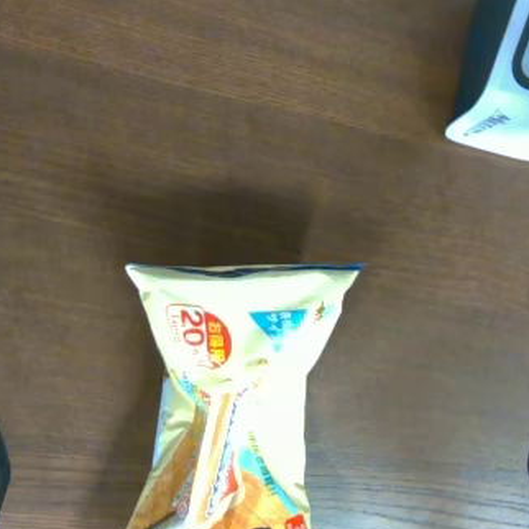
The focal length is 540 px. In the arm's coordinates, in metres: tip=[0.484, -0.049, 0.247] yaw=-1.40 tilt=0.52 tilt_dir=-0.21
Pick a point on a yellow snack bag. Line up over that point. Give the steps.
Yellow snack bag: at (243, 319)
Going straight down, the gripper lands at: (196, 329)
Error right in the image ≈ 0.025 m
Error up in the image ≈ 0.005 m
Image right, in the arm's axes = (cos(yaw), sin(yaw)) = (cos(-1.40), sin(-1.40)) = (0.170, -0.985)
Image up, in the arm's axes = (-sin(yaw), cos(yaw)) = (0.985, 0.170)
Move = error right * image right + error up * image up = 0.025 * (0.170, -0.985) + 0.005 * (0.985, 0.170) = (0.009, -0.024) m
New position = tip + move = (0.484, -0.049) + (0.009, -0.024) = (0.493, -0.073) m
Length of the move = sqrt(0.009^2 + (-0.024)^2) = 0.026 m
Lined up already (within 0.02 m)? 0.026 >= 0.02, so no
